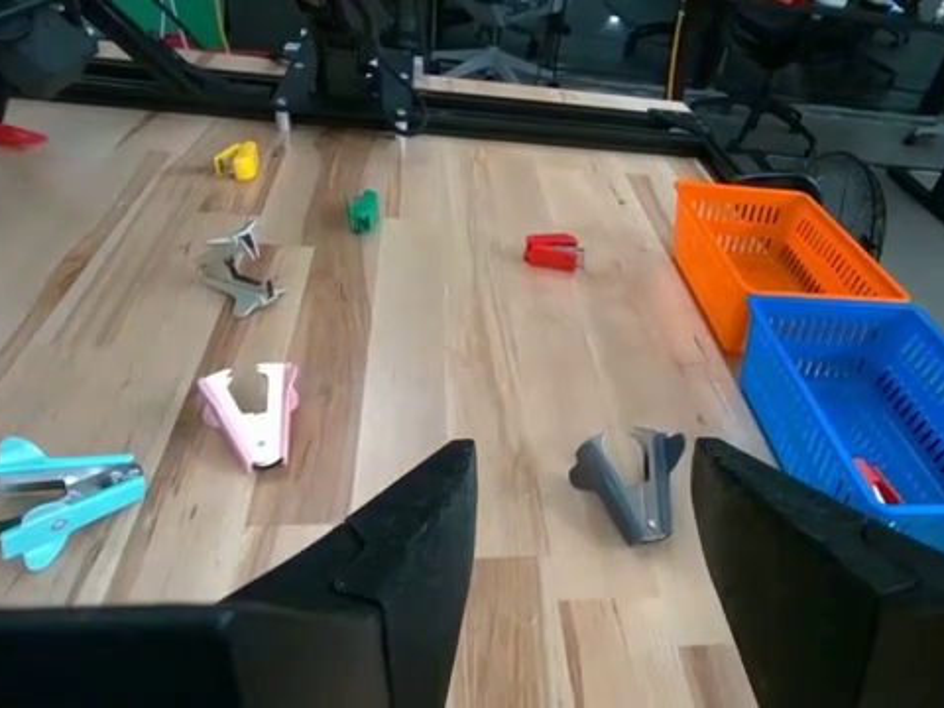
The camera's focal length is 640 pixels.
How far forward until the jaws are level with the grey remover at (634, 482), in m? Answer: ~0.184 m
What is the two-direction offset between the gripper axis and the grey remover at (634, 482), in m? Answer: right: 0.039 m / down: 0.118 m
